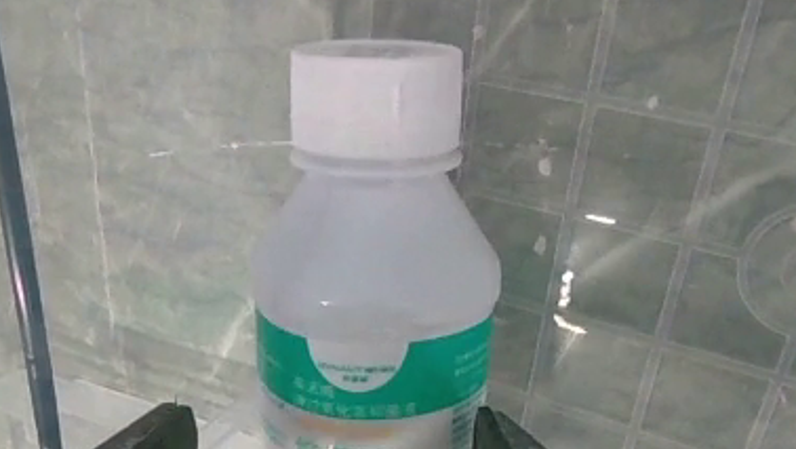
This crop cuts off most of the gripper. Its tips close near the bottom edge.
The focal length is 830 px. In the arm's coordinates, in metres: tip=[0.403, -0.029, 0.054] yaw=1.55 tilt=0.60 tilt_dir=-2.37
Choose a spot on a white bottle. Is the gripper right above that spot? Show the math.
White bottle: at (375, 266)
Spot straight below the gripper: (373, 427)
Gap right in the image ~ 0.002 m
Gap up in the image ~ 0.034 m
Image right, in the arm's axes = (cos(yaw), sin(yaw)) = (cos(1.55), sin(1.55)) = (0.021, 1.000)
Image up, in the arm's axes = (-sin(yaw), cos(yaw)) = (-1.000, 0.021)
Move = gap right * image right + gap up * image up = 0.002 * (0.021, 1.000) + 0.034 * (-1.000, 0.021) = (-0.034, 0.003) m
Goal = tip + move = (0.403, -0.029) + (-0.034, 0.003) = (0.369, -0.026) m
Length of the move = sqrt((-0.034)**2 + 0.003**2) = 0.034 m
Lined up (within 0.02 m)? 0.034 >= 0.02, so no
